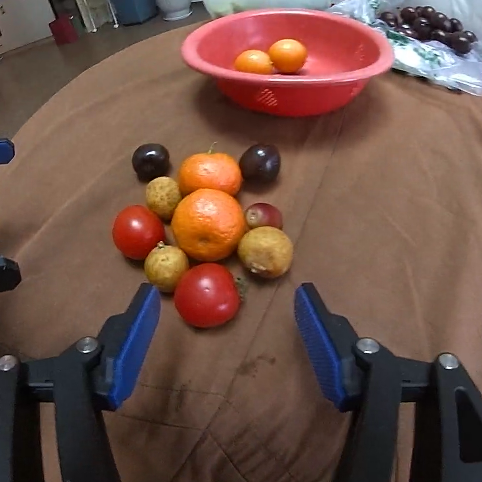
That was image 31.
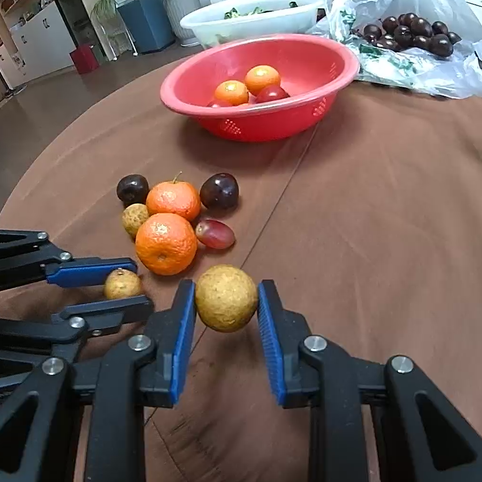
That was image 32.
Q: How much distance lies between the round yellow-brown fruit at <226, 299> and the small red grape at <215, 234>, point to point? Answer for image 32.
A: ~7.8 cm
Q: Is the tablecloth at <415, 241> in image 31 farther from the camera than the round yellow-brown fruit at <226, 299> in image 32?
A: yes
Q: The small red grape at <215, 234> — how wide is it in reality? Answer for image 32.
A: ~2.7 cm
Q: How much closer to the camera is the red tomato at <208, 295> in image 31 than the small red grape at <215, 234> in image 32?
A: 5.0 cm
